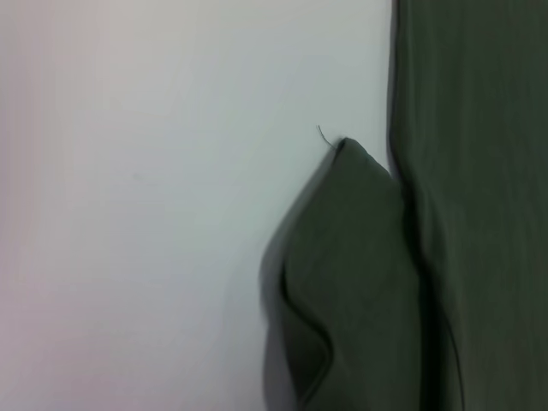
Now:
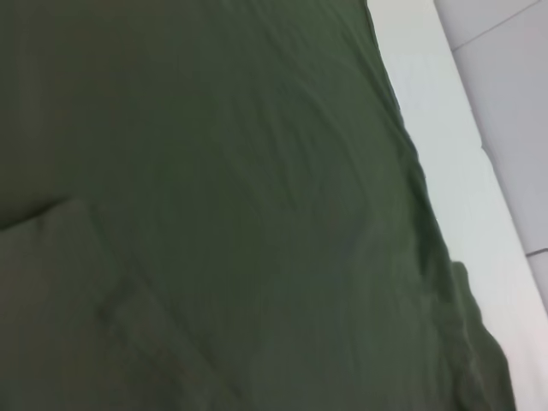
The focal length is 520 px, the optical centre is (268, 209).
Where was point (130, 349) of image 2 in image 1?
[503, 328]
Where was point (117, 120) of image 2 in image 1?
[507, 137]
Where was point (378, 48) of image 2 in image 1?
out of view
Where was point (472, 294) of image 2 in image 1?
out of view
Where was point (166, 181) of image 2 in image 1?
[532, 198]
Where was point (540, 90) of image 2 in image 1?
out of view
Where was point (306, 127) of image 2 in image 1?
out of view
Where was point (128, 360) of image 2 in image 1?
[501, 335]
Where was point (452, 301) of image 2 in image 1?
out of view
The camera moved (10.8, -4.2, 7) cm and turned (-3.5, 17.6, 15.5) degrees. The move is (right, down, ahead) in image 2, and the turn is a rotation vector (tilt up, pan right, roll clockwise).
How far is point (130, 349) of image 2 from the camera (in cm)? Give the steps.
Match in image 1: (503, 328)
Lens distortion: small
With the camera's turn undone = (503, 328) rotated by (3.5, -17.6, -15.5) degrees = (346, 246)
Parallax in x = 346 - 130 = 216 px
Pixels from centre = 346 - 268 = 78 px
Depth = (focal length × move right - pixels from centre × move ahead) / parallax = (520 × 10.8 - 78 × 7) / 216 = (5616 - 546) / 216 = 5070 / 216 = 23.5 cm
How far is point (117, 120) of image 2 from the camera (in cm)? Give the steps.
Match in image 1: (507, 137)
Lens distortion: small
With the camera's turn undone = (507, 137) rotated by (3.5, -17.6, -15.5) degrees = (307, 75)
Parallax in x = 307 - 117 = 190 px
Pixels from centre = 307 - 268 = 39 px
Depth = (focal length × move right - pixels from centre × move ahead) / parallax = (520 × 10.8 - 39 × 7) / 190 = (5616 - 273) / 190 = 5343 / 190 = 28.1 cm
